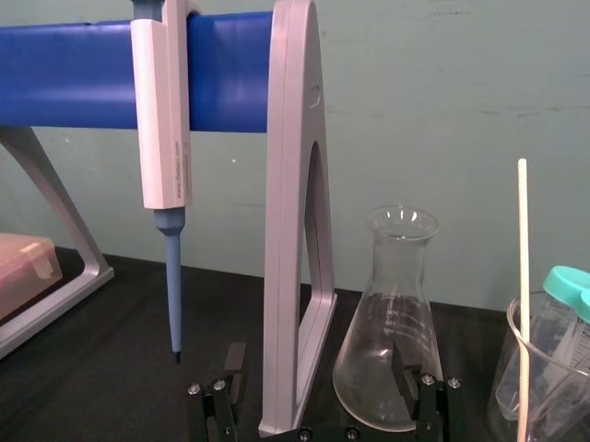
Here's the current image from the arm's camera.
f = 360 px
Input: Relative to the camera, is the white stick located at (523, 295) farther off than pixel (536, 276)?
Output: no
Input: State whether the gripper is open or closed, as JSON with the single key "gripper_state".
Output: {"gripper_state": "open"}
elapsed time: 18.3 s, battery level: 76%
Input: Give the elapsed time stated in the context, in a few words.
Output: 18.3 s elapsed
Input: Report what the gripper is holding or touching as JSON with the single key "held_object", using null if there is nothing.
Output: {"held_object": null}
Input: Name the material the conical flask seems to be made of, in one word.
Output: Glass
